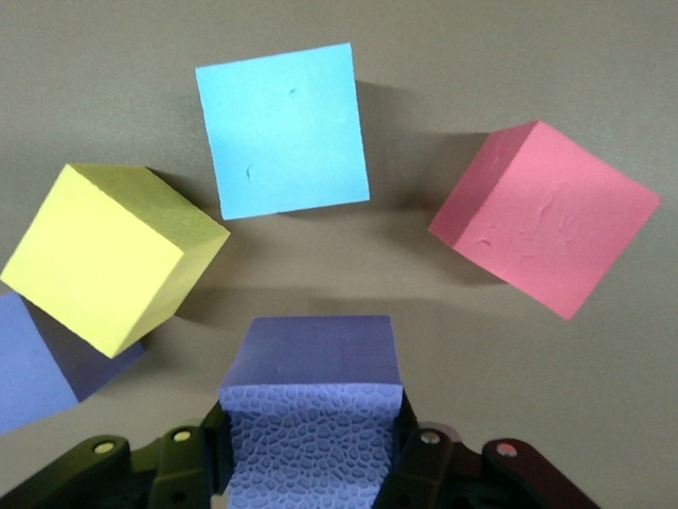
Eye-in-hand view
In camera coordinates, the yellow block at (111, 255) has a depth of 6.7 inches.
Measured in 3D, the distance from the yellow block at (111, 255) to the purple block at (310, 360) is 3.8 inches.
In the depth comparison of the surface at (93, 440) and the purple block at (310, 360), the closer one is the surface at (93, 440).
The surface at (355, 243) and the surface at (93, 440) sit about 6.0 inches from each other.
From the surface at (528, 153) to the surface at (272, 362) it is 4.9 inches.
